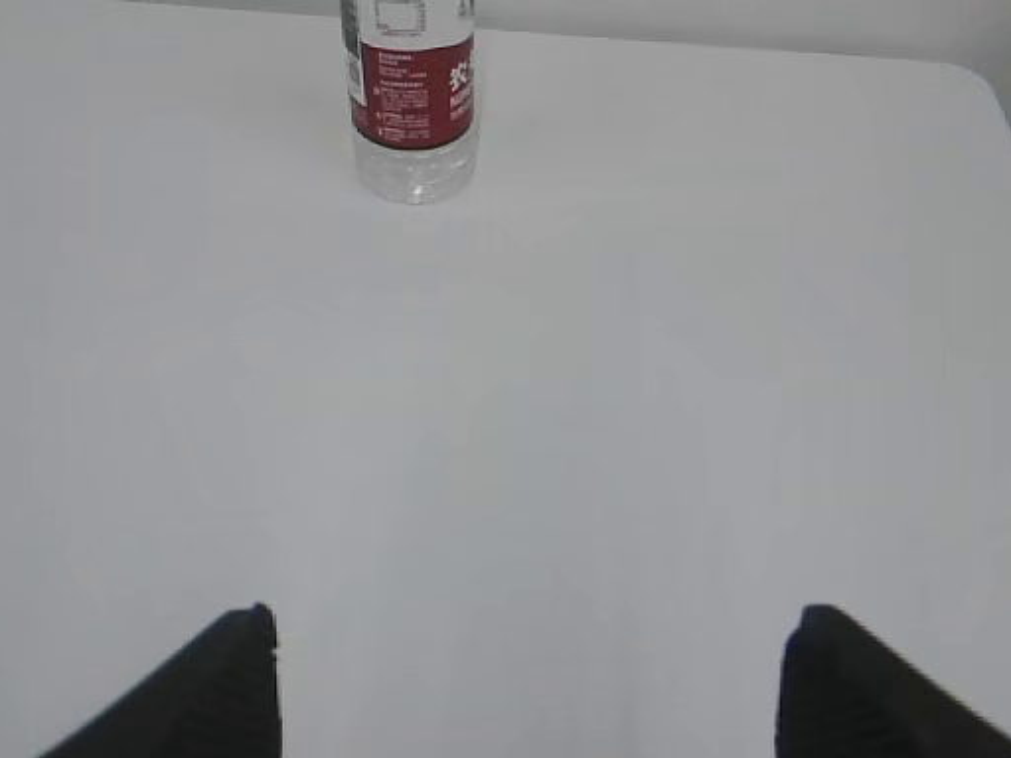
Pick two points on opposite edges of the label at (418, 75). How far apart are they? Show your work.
Physical size ≈ 6.0 cm
Edge pixels: (348, 75), (474, 75)
Size in the image = 474 − 348 = 126 px
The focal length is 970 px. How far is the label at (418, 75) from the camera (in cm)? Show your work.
Depth = focal length × physical size ÷ size in the image = 970 × 6.0 ÷ 126 = 46.2 cm
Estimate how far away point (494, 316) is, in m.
0.46
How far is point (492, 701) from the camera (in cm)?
34.1
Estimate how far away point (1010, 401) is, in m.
0.44
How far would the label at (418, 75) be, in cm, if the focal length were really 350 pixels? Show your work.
Depth = focal length × physical size ÷ size in the image = 350 × 6.0 ÷ 126 = 16.7 cm
